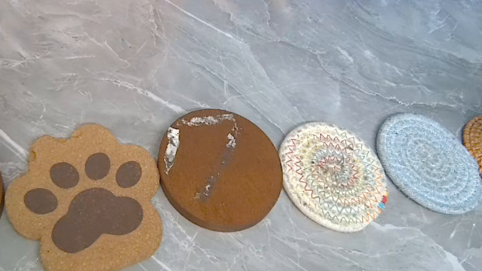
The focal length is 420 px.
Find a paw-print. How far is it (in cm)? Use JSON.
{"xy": [80, 203], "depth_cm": 31.8}
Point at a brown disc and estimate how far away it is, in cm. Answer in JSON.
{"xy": [219, 159], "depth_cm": 35.7}
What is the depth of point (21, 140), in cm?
34.4
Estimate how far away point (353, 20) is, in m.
0.520
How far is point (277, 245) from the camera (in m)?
0.338
